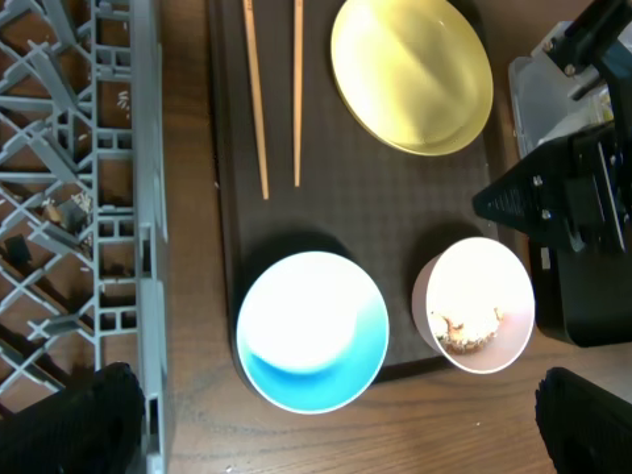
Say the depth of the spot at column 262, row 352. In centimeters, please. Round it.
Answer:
35 centimeters.
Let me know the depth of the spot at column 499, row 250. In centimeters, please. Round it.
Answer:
It's about 39 centimeters away.
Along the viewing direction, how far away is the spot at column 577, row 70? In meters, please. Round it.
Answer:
Roughly 0.23 meters.
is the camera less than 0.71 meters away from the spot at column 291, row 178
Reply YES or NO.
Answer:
YES
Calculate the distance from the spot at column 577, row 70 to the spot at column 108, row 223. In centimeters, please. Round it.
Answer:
Somewhere around 32 centimeters.
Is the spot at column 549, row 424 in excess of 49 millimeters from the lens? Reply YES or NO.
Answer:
YES
